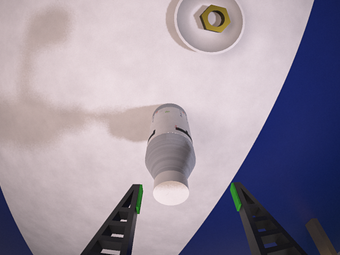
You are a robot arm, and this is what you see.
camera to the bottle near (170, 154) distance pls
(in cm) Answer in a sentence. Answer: Looking through the camera, the bottle near (170, 154) is about 17.2 cm away.
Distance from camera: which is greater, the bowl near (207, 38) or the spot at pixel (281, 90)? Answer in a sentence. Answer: Between the bowl near (207, 38) and the spot at pixel (281, 90), the greater distance from the camera belongs to the spot at pixel (281, 90).
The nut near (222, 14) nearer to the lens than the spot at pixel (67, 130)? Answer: Yep
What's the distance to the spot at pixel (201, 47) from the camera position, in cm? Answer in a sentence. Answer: Seen from the camera, the spot at pixel (201, 47) lies at a depth of 22.3 cm.
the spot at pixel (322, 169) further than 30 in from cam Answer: Yep
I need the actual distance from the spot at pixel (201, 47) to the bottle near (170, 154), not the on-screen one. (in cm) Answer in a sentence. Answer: Between the spot at pixel (201, 47) and the bottle near (170, 154), the distance is 14.0 cm.
